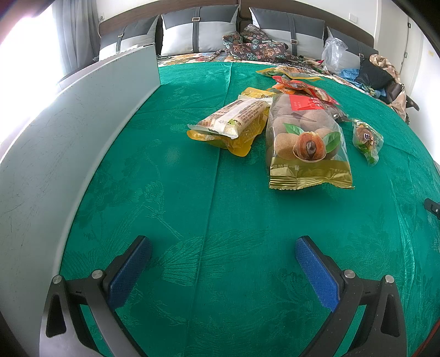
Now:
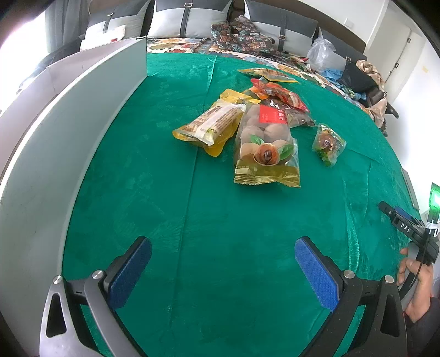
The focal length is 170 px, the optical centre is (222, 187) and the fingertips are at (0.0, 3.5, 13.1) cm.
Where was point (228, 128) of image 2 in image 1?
[255, 123]
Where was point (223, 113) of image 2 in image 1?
[247, 105]
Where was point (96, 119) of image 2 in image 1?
[101, 124]
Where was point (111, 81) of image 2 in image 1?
[118, 84]
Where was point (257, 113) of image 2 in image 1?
[288, 101]
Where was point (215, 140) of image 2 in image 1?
[240, 135]
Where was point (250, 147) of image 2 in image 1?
[287, 138]
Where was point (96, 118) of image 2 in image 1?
[101, 123]
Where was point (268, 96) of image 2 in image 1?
[294, 91]
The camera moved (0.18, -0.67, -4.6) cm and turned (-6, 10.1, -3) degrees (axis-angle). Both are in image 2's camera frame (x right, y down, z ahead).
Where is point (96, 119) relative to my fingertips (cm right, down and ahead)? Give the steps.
In image 1: (101, 124)
Lens distortion: noticeable, but triangulation still works here
Corrected for the turn = (101, 124) rotated by (6, -10.1, 3) degrees = (45, 81)
Disparity in x = 45 - 96 = -51 px
Pixels from centre = 45 - 222 = -177 px
Depth = (focal length · move right - pixels from centre · move ahead) / disparity = (170 · 0.18 - (-177) · (-4.6)) / (-51) = (30.6 - 814.2) / (-51) = -783.6 / (-51) = 15.4 cm
Right of the camera ≈ -15.6 cm
Down from the camera ≈ -8.5 cm
From the fingertips = (right, down, depth) - fingertips = (-15.6, -8.5, 15.4) - (0.0, 3.5, 13.1) = (-15.6, -12.0, 2.3) cm
If I closed now, would that point be between the fingertips? no
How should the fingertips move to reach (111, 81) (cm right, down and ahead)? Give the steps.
In image 1: (118, 84)
Lens distortion: noticeable, but triangulation still works here
Corrected for the turn = (118, 84) rotated by (6, -10.1, 3) degrees = (67, 32)
Disparity in y = 32 - 81 = -49 px
Pixels from centre = 32 - 187 = -155 px
Depth = (focal length · move down - pixels from centre · move ahead) / disparity = (170 · (-0.67) - (-155) · (-4.6)) / (-49) = (-113.9 - 713) / (-49) = -826.9 / (-49) = 16.9 cm
Right of the camera ≈ -16.1 cm
Down from the camera ≈ -15.5 cm
From the fingertips = (right, down, depth) - fingertips = (-16.1, -15.5, 16.9) - (0.0, 3.5, 13.1) = (-16.1, -19.0, 3.8) cm
If I closed now, would that point be between the fingertips? no
